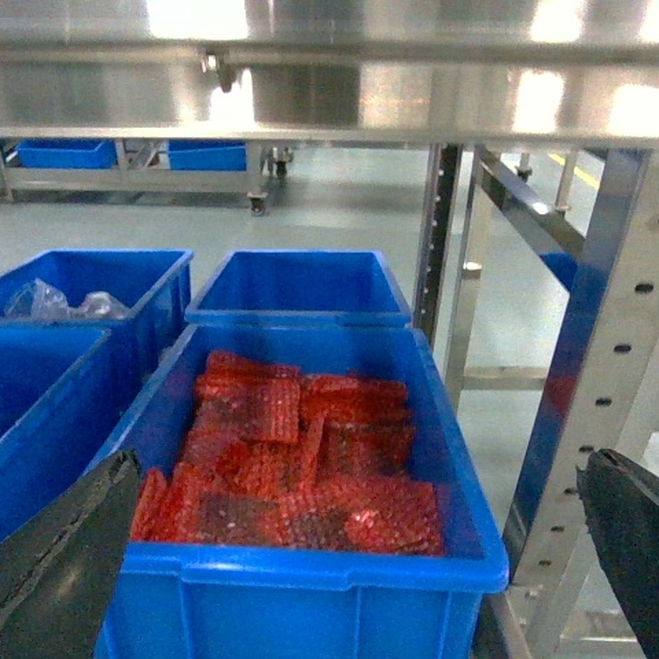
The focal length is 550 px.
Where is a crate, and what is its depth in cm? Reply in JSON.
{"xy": [279, 287], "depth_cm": 127.0}
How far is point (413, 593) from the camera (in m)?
0.40
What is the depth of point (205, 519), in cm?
51.3
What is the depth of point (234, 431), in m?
0.69
